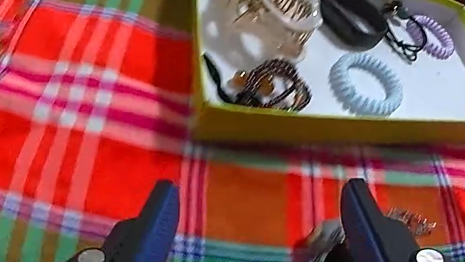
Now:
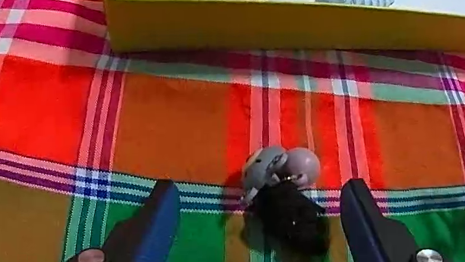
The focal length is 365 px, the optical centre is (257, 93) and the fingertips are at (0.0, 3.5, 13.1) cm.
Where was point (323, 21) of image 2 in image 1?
[354, 128]
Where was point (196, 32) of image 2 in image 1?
[264, 133]
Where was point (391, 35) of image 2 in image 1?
[398, 135]
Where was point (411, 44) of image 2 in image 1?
[412, 140]
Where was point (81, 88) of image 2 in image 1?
[172, 170]
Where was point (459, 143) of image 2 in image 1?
[445, 216]
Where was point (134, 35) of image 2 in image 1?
[214, 131]
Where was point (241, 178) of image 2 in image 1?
[308, 245]
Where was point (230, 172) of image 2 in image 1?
[292, 239]
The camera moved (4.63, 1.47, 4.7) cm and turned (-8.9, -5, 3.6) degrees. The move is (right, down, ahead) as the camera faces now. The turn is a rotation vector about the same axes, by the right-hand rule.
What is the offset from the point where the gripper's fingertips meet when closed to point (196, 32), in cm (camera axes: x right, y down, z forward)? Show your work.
Same point in image 1: (264, 133)
Lens distortion: small
Without the rotation = (264, 133) rotated by (8.9, 5, -3.6) degrees = (297, 75)
Disparity in x = 297 - 196 = 101 px
Pixels from centre = 297 - 257 = 40 px
Depth = (focal length * move right - pixels from centre * move ahead) / disparity = (365 * 4.63 - 40 * 4.7) / 101 = (1689.95 - 188) / 101 = 1501.95 / 101 = 14.9 cm
Right of the camera = (x - centre x) * depth / focal length = (196 - 257) * 14.9 / 365 = -2.5 cm
Down from the camera = (y - centre y) * depth / focal length = (32 - 93) * 14.9 / 365 = -2.5 cm
From the fingertips = (right, down, depth) - fingertips = (-2.5, -2.5, 14.9) - (0.0, 3.5, 13.1) = (-2.5, -6.0, 1.8) cm
If I closed now, would that point be between the fingertips? no
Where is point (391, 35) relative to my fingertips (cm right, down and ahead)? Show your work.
Same point in image 1: (398, 135)
Lens distortion: too large to triangulate
Depth by eye: about 16.2 cm
Right of the camera: about 6.3 cm
Down from the camera: about -2.7 cm
From the fingertips = (right, down, depth) - fingertips = (6.3, -2.7, 16.2) - (0.0, 3.5, 13.1) = (6.3, -6.2, 3.1) cm
If I closed now, would that point be between the fingertips? no
